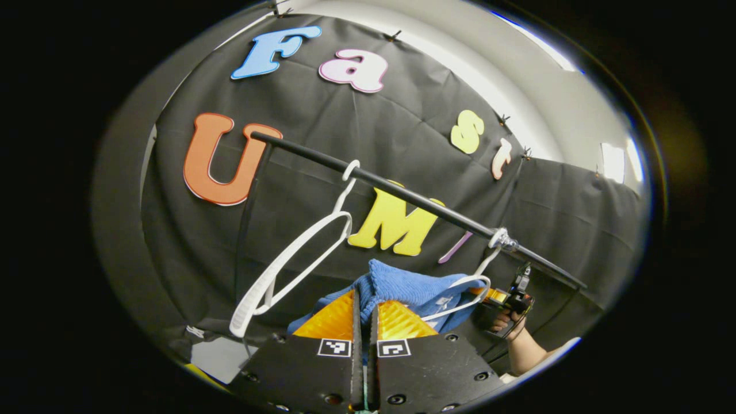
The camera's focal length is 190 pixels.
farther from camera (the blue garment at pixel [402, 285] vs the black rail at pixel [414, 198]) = the black rail
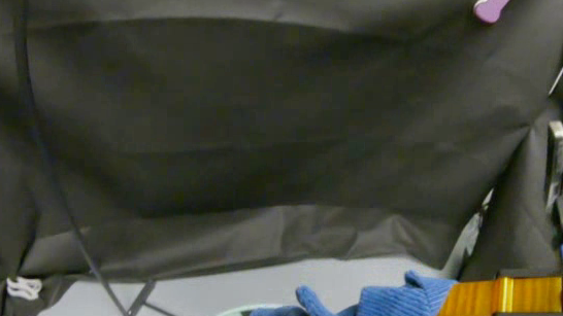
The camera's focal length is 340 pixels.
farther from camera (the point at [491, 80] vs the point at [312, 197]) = the point at [312, 197]
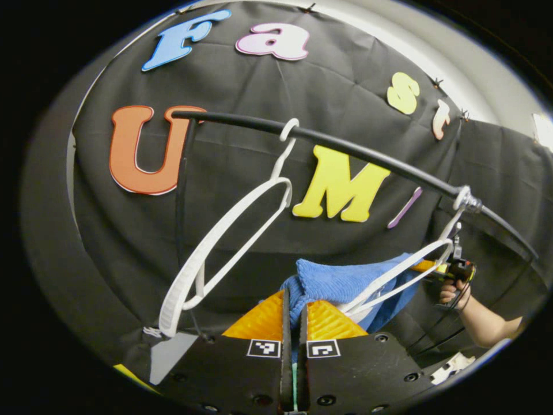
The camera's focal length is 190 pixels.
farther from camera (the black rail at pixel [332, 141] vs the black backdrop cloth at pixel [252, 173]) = the black backdrop cloth
